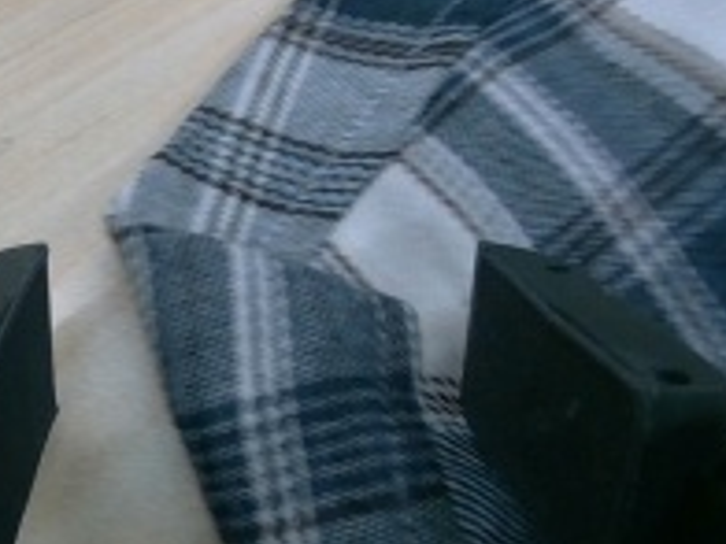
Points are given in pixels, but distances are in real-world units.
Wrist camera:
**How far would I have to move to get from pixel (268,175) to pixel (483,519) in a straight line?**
Close to 58 mm.

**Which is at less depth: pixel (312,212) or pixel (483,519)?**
Pretty sure it's pixel (483,519).

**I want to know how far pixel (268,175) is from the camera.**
123 mm.

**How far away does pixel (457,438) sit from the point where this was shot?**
Depth: 98 mm.

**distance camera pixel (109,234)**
I'd estimate 114 mm.

